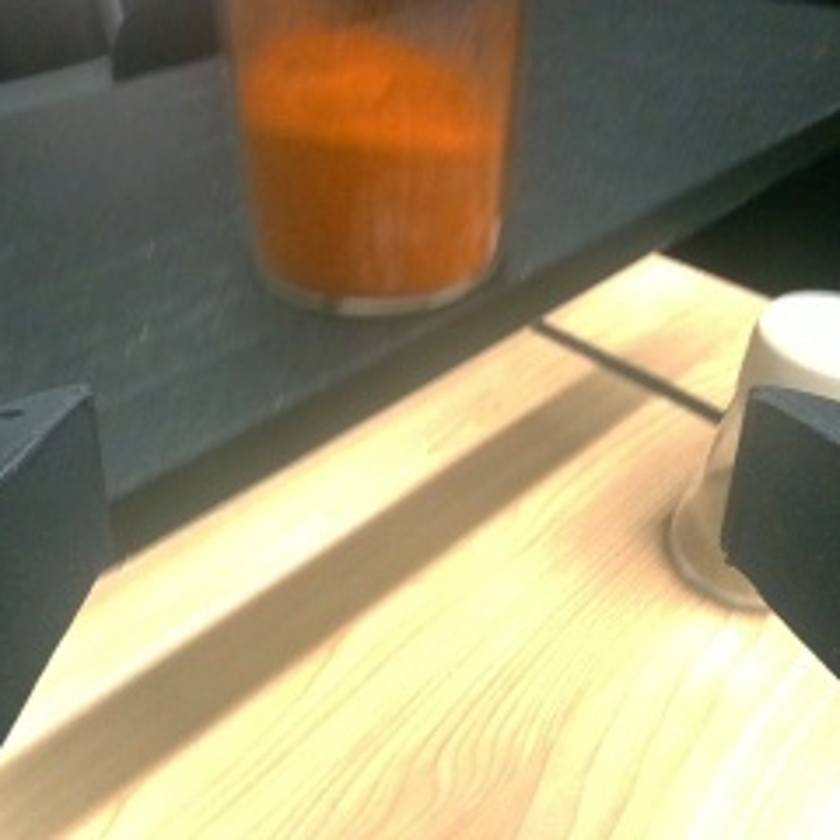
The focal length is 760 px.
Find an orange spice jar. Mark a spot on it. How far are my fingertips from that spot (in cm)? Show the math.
Where the fingertips would meet: pixel (422, 471), depth ≈ 11.4 cm
Orange spice jar: pixel (376, 78), depth ≈ 12.1 cm
Ahead = object depth − fingertip depth = 12.1 − 11.4 = 0.7 cm
Right of the fingertips ≈ -0.7 cm
Down from the fingertips ≈ -6.2 cm
Distance = √(ahead² + right² + down²) = √(0.7² + (-0.7)² + (-6.2)²) = 6.3 cm
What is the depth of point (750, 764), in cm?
27.2
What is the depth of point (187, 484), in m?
0.12
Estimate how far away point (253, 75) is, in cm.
13.1
